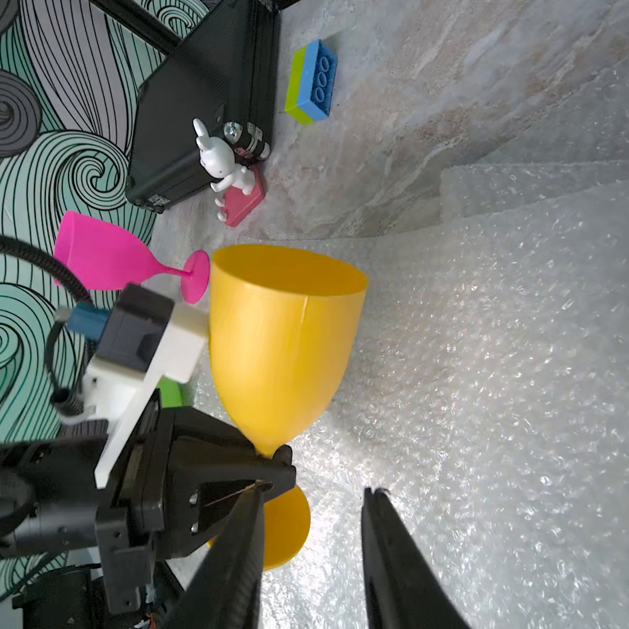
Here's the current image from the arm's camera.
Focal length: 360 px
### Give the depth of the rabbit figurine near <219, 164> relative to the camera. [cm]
about 39 centimetres

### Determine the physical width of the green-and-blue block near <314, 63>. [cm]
about 5 centimetres

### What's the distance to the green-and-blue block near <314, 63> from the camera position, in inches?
about 14 inches

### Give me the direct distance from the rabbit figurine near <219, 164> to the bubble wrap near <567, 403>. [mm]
about 367 millimetres

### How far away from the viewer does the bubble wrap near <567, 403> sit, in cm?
about 20 centimetres

